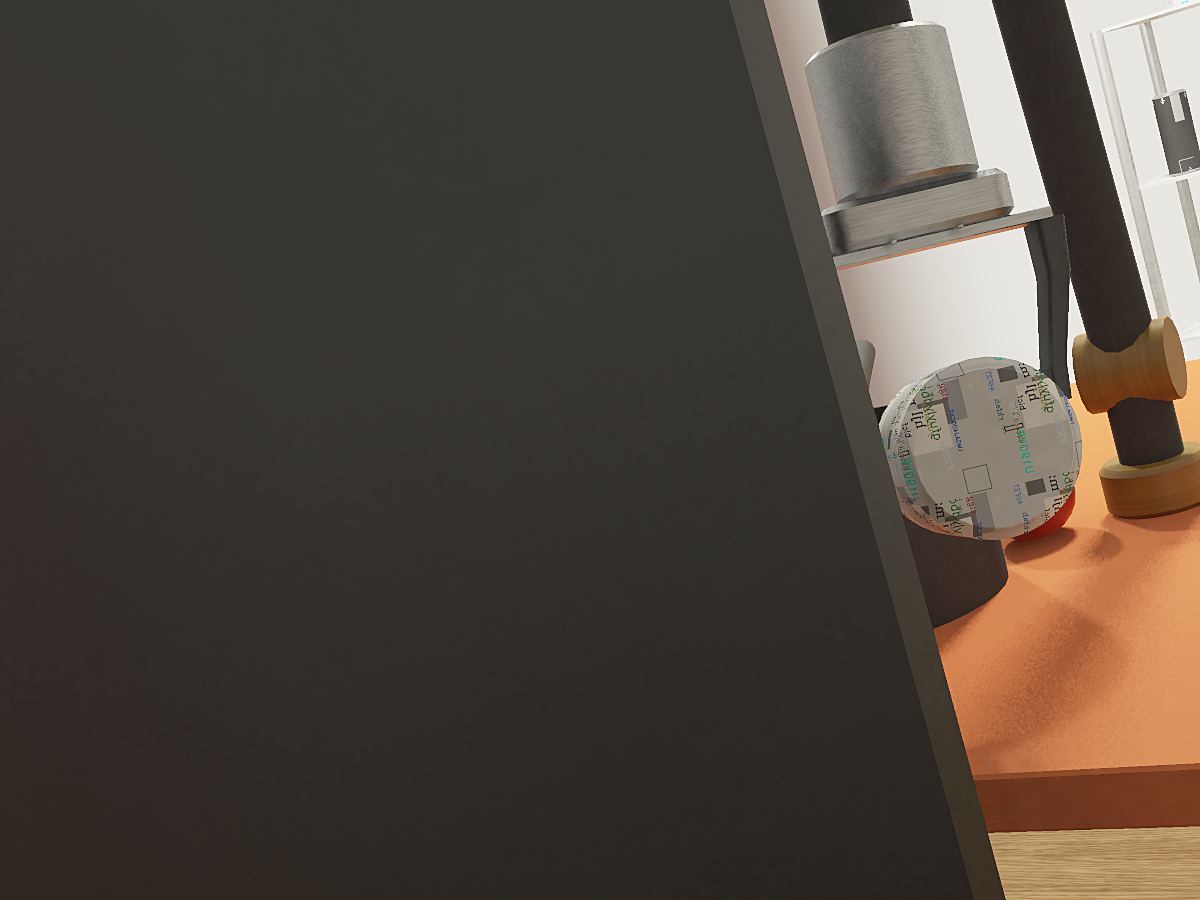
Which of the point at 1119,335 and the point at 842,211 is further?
the point at 1119,335

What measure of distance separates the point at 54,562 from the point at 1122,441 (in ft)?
2.505

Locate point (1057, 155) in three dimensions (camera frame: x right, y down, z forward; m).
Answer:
(0.301, -0.194, 1.034)

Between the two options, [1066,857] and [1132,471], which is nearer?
[1132,471]

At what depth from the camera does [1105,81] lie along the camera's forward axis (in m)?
2.545

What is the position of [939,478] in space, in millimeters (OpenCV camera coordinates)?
(161, 14, 746)

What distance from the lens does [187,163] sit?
1.580ft

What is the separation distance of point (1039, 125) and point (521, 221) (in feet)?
2.291

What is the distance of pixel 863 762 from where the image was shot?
418 mm

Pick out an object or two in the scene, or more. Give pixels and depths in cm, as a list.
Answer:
- jar (982, 448): 74.6 cm

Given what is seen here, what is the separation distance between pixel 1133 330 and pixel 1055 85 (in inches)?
6.81

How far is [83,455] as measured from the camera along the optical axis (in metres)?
0.542

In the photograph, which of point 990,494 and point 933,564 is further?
point 933,564

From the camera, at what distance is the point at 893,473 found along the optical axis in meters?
0.775

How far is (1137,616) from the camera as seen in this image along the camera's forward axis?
0.892 meters

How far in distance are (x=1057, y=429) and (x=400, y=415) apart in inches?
15.48

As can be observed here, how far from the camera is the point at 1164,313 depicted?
259.7 centimetres

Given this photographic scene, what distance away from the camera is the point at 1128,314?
3.465 ft
